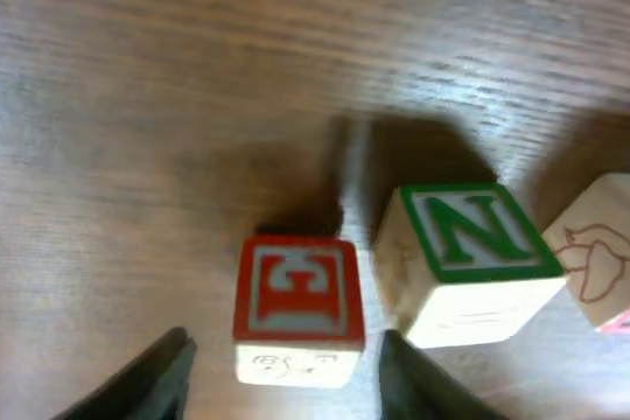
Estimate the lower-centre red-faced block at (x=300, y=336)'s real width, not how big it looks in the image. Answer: 28 mm.
